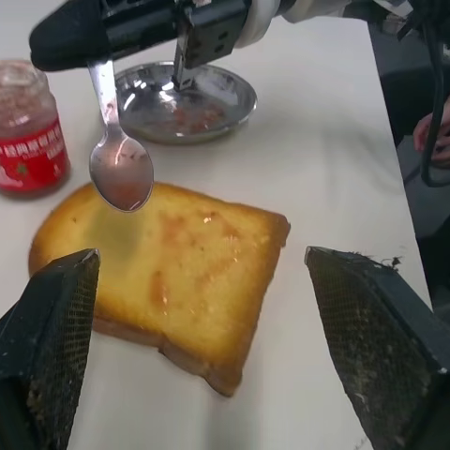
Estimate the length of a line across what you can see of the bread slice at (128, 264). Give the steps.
Real size ≈ 13.0 cm
Opposite edges: (37, 235), (260, 307)
Size in the image = √((260 − 37)² + (307 − 235)²) = 234 px
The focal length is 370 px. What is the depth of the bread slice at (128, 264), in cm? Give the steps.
Depth = focal length × real size / size in the image = 370 × 13.0 / 234 = 20.6 cm
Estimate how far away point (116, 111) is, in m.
0.172
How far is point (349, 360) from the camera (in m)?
0.081
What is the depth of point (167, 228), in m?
0.218
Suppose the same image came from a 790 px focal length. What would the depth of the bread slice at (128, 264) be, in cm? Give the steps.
Depth = focal length × real size / size in the image = 790 × 13.0 / 234 = 43.9 cm
